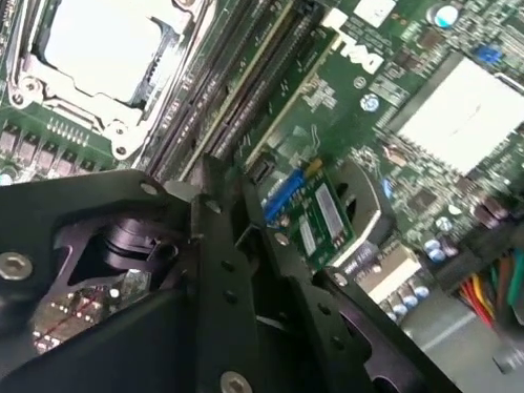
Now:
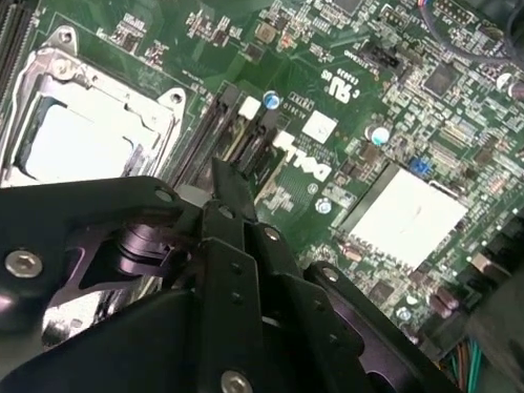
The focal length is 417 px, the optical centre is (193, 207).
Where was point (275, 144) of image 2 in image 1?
[324, 24]
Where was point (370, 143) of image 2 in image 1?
[431, 27]
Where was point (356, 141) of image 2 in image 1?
[415, 25]
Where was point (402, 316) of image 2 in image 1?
[442, 227]
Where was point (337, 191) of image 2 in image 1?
[387, 86]
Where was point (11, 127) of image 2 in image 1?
[26, 8]
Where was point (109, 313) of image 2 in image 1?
hidden
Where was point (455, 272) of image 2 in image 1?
[507, 180]
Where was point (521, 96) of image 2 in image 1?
out of view
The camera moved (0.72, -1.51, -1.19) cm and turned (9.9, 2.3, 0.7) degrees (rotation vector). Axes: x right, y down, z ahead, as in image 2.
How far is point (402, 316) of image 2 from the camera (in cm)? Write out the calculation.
Same point in image 1: (442, 227)
Lens distortion: small
Corrected for the turn = (442, 227) rotated by (-9.9, -2.3, -0.7) degrees = (426, 296)
Disparity in x = 426 - 402 = 24 px
Pixels from centre = 426 - 193 = 233 px
Depth = (focal length * move right - pixels from centre * move ahead) / disparity = (417 * 0.72 - 233 * (-1.19)) / 24 = (300.24 - (-277.27)) / 24 = 577.51 / 24 = 24.1 cm
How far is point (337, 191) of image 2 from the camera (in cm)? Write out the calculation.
Same point in image 1: (387, 86)
Lens distortion: small
Corrected for the turn = (387, 86) rotated by (-9.9, -2.3, -0.7) degrees = (360, 160)
Disparity in y = 160 - 191 = -31 px
Pixels from centre = 160 - 207 = -47 px
Depth = (focal length * move down - pixels from centre * move ahead) / disparity = (417 * (-1.51) - (-47) * (-1.19)) / (-31) = (-629.67 - 55.93) / (-31) = -685.6 / (-31) = 22.1 cm
